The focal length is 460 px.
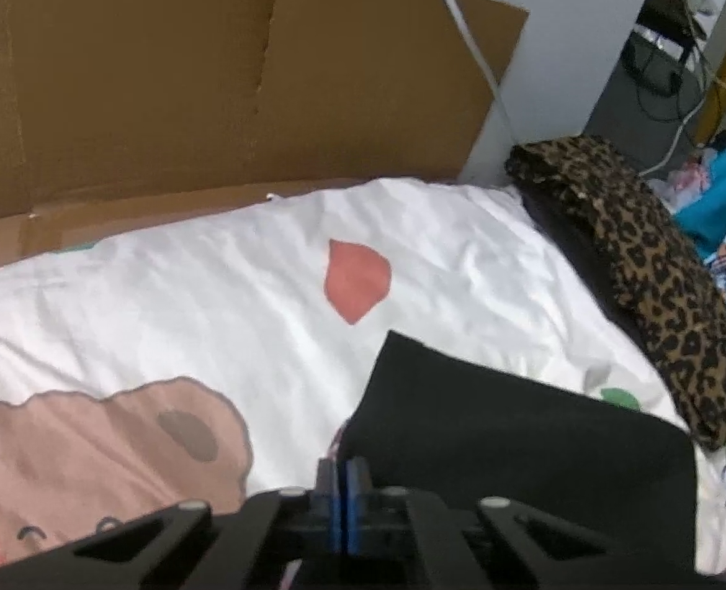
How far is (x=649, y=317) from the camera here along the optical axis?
0.335m

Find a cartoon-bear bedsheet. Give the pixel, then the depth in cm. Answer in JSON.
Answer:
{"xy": [193, 309], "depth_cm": 27.2}

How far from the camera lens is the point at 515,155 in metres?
0.453

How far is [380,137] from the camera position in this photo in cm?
43.8

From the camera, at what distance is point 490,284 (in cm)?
36.0

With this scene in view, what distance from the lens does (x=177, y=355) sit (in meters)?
0.245

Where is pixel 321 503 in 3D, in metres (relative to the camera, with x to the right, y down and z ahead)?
(-0.009, 0.046, 0.094)

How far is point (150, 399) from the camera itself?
0.221 meters

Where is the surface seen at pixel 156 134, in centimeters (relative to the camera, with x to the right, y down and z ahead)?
(-17.1, -14.1, 34.7)

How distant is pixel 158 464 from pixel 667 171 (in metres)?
0.953

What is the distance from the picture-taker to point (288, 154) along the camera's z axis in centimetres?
41.2

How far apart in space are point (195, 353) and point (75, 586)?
204 mm

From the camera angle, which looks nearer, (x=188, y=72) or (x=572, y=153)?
(x=188, y=72)

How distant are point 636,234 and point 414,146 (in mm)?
233

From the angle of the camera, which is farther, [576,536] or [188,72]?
[188,72]

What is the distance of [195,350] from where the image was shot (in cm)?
25.1

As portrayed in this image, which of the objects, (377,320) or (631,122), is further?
(631,122)

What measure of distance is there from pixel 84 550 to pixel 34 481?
156 mm
